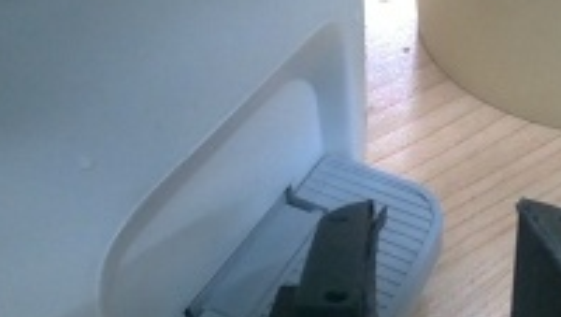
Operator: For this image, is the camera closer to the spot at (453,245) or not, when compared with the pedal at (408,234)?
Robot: no
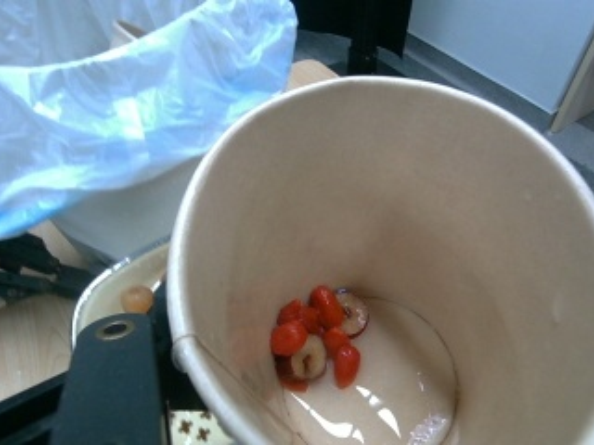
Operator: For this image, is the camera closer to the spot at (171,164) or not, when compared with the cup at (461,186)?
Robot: no
